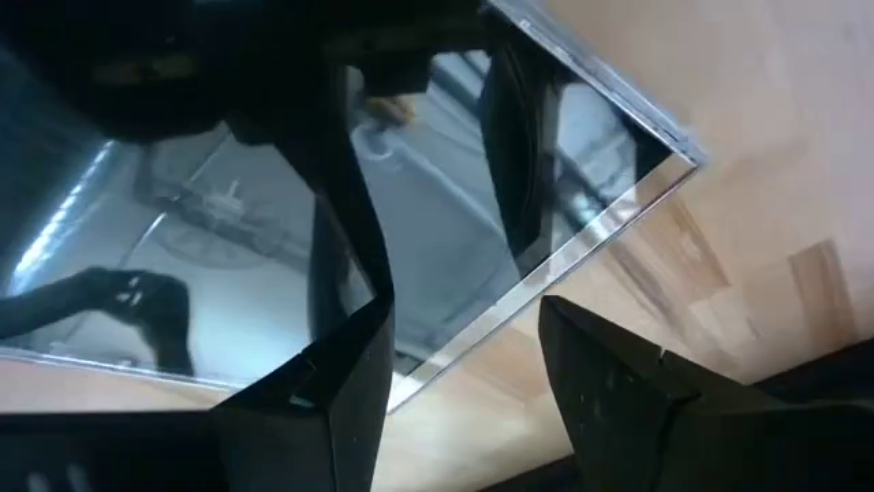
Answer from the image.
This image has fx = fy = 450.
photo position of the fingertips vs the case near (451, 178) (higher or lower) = lower
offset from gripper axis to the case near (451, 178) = 0.7 centimetres to the left, then 3.4 centimetres up
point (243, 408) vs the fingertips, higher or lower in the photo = lower
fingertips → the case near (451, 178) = 3.5 centimetres
